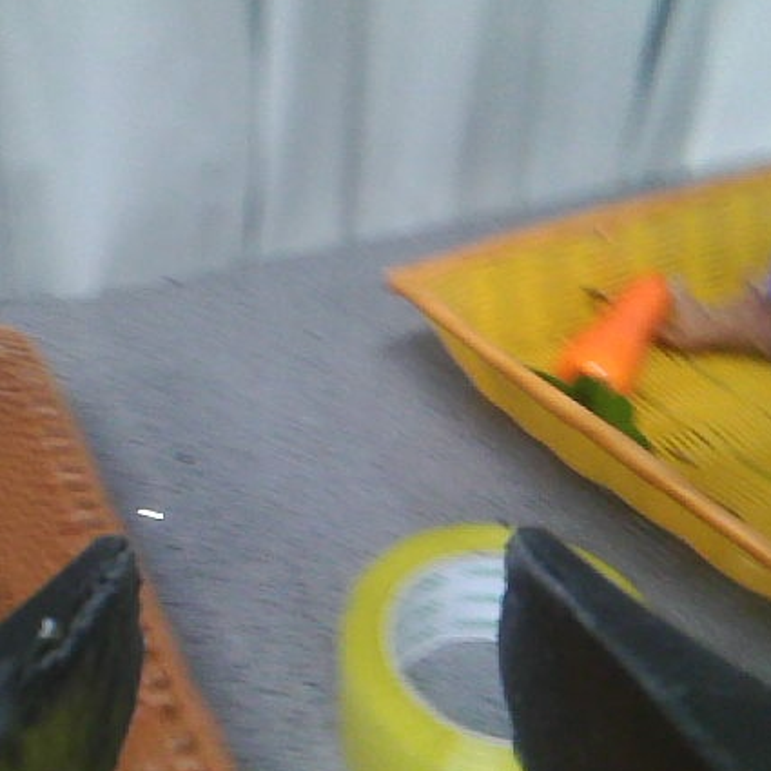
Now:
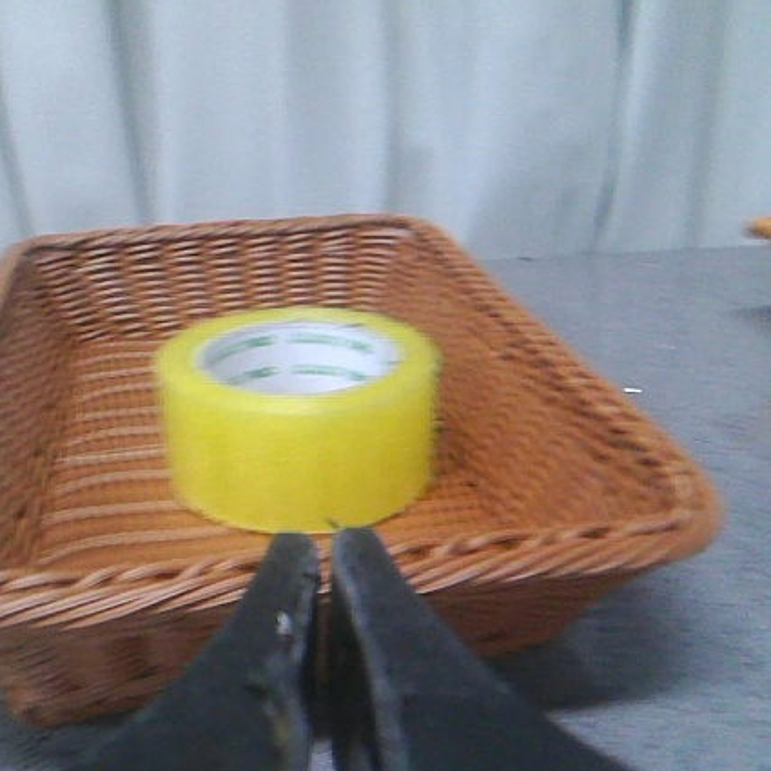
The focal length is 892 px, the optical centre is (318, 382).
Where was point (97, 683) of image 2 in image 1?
out of view
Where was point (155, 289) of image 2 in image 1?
out of view
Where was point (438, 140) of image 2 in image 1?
[40, 159]
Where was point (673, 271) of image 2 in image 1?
[325, 284]
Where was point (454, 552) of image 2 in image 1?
out of view
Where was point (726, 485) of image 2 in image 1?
hidden
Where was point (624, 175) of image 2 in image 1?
[263, 180]
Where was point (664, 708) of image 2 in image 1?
out of view
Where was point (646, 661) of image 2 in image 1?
out of view
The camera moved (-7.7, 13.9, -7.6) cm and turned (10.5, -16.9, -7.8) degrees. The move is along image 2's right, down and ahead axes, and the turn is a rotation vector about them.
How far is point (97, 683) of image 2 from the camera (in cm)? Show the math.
In image 1: out of view, so can't triangulate
Estimated depth ≈ 25.1 cm
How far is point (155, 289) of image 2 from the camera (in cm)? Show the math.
In image 1: out of view, so can't triangulate
Estimated depth ≈ 51.7 cm
